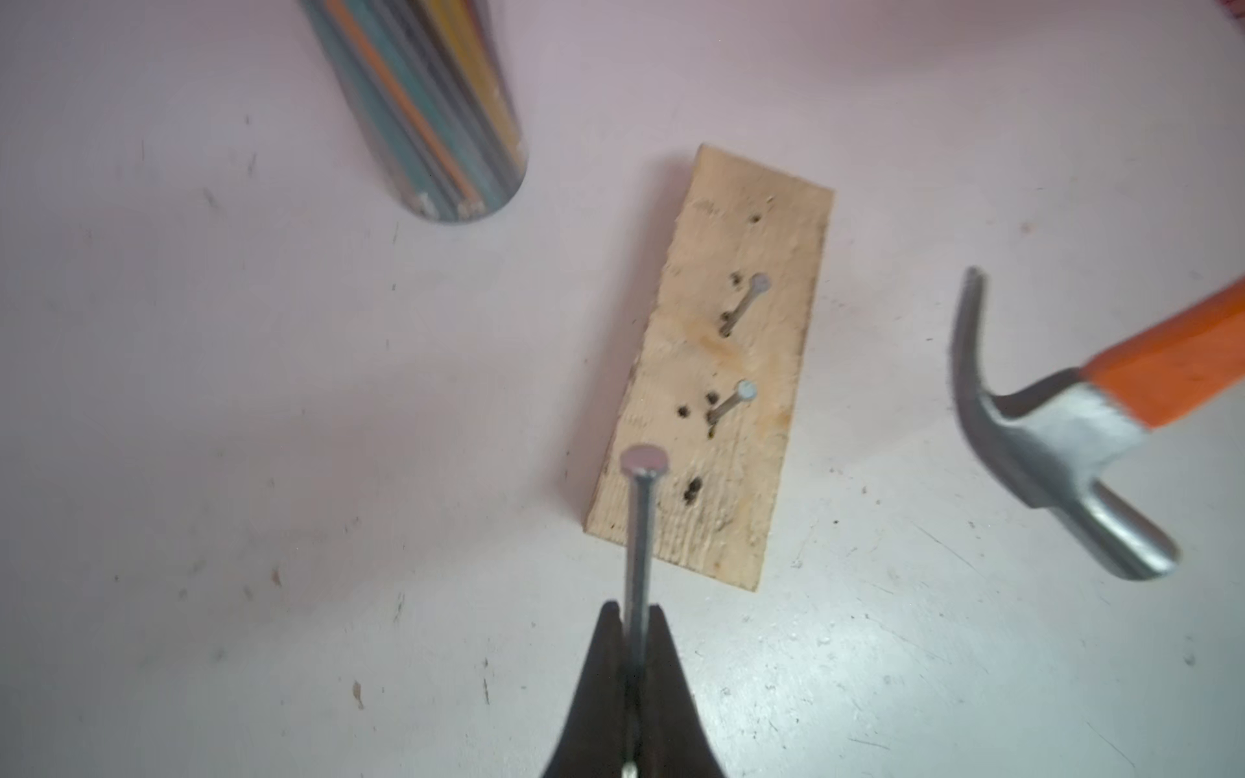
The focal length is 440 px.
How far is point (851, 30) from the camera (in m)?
0.328
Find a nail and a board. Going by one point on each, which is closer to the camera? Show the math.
Nail: pixel (758, 282), depth ≈ 19.8 cm
Board: pixel (754, 217), depth ≈ 23.3 cm
Compare the depths: 19.8 < 23.3
Answer: nail
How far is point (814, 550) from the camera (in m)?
0.231
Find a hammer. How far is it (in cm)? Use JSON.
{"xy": [1048, 436], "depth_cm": 14.6}
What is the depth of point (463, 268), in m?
0.250
